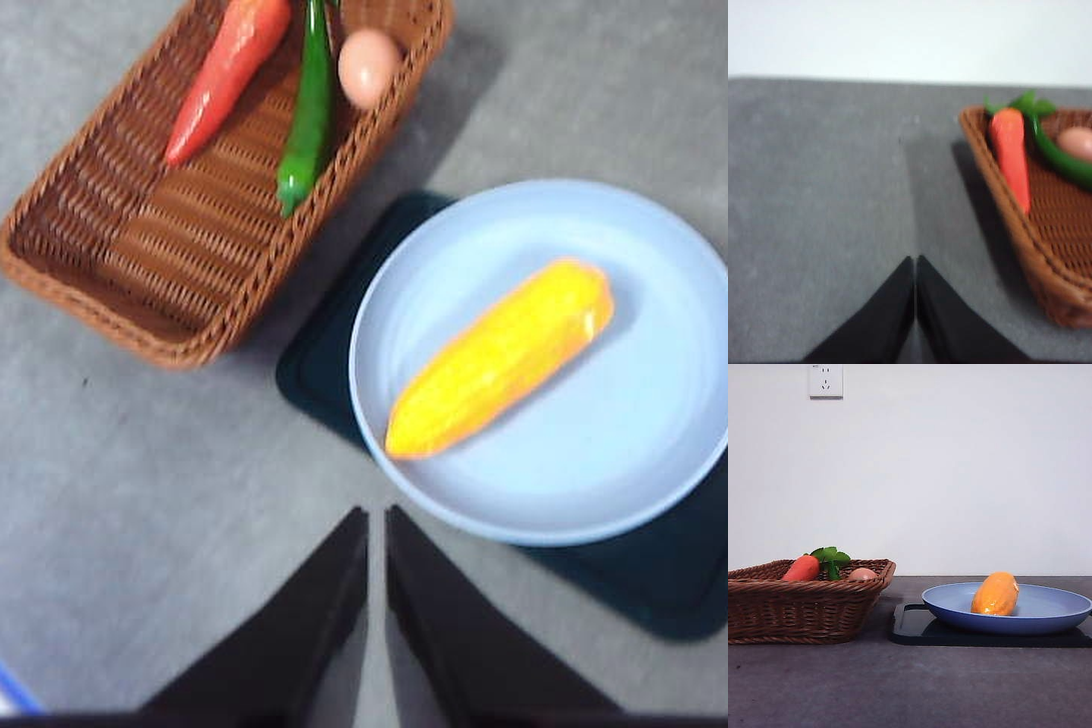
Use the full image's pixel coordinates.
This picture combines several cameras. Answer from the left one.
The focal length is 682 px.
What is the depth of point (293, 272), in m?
0.446
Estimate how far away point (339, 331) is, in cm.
41.6
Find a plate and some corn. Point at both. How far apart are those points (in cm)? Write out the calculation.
Plate: at (664, 456), depth: about 33.4 cm
Corn: at (501, 356), depth: about 33.6 cm
Difference in the image plane: about 9.3 cm
Depth difference = 33.6 - 33.4 = 0.2 cm
Total distance = sqrt(difference in the image plane^2 + depth difference^2) = sqrt(9.3^2 + 0.2^2) = 9.3 cm
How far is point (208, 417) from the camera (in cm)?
41.5
